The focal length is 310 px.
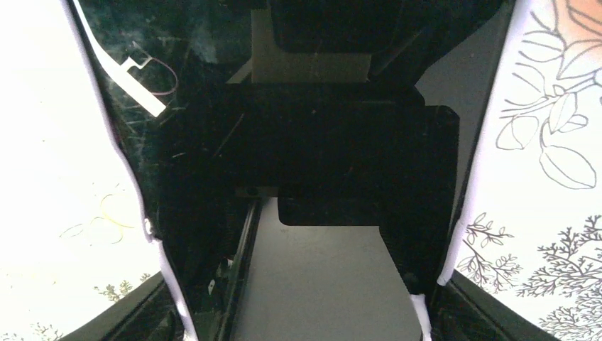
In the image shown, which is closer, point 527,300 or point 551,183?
point 551,183

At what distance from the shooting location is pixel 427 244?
0.084 metres

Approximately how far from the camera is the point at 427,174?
2.82 inches

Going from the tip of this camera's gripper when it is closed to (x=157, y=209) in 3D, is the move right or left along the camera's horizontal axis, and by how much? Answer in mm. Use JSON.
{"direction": "left", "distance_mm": 38}

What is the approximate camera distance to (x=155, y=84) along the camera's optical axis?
0.062 meters

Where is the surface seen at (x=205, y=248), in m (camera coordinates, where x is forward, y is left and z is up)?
(0.083, 0.026, -0.020)

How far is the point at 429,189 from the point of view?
7.4cm

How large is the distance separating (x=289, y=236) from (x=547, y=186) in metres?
0.069

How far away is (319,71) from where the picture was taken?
0.201ft

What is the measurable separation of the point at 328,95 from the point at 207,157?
0.099ft

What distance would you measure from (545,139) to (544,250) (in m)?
0.039

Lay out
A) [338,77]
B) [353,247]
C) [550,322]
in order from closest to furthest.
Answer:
[338,77], [353,247], [550,322]

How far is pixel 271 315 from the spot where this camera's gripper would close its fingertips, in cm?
2.0

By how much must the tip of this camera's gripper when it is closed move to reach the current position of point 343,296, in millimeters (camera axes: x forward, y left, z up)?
(2, -11, -5)

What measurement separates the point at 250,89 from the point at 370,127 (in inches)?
1.04

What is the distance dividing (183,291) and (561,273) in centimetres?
11.8

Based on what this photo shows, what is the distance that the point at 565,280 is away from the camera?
0.318 ft

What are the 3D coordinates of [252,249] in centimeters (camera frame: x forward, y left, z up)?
(8.5, 1.4, -2.1)

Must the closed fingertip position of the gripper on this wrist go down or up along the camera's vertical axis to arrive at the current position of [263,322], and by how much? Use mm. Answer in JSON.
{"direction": "down", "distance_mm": 17}

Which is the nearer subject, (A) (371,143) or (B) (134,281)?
(A) (371,143)

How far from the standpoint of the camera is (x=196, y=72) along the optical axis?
0.061 metres

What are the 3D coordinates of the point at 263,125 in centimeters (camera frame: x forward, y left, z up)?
(6.6, 0.8, 1.0)

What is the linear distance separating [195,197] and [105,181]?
25 mm

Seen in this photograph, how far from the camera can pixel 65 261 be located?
9.3 centimetres

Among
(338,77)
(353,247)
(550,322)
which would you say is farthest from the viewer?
(550,322)

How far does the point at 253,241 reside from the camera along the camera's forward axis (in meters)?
0.083
